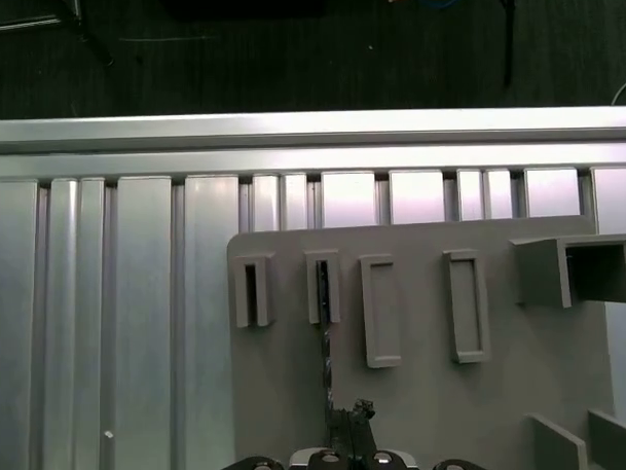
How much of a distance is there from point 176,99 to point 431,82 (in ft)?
2.124

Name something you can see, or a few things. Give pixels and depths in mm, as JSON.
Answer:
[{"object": "grey holder", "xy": [416, 404], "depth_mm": 218}, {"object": "floor", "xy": [292, 56], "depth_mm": 1041}]

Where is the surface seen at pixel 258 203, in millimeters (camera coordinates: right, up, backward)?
(-31, 18, -233)

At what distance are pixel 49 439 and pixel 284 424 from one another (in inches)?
5.20

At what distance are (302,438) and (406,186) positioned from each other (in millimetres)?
151

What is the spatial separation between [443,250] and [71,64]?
3.835 feet

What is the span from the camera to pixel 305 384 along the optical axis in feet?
0.717

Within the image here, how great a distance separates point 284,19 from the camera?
105.2 cm

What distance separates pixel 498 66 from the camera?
104.9cm

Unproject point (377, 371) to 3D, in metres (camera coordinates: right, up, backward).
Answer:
(0.035, -0.074, -0.219)

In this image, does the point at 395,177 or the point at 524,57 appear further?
the point at 524,57

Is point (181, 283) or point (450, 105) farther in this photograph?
point (450, 105)

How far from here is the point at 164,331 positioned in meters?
0.226

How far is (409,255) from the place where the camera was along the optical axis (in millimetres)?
224

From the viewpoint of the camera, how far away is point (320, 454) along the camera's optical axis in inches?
4.63

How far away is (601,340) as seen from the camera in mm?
222

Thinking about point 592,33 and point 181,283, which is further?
point 592,33

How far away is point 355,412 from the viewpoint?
0.159 m
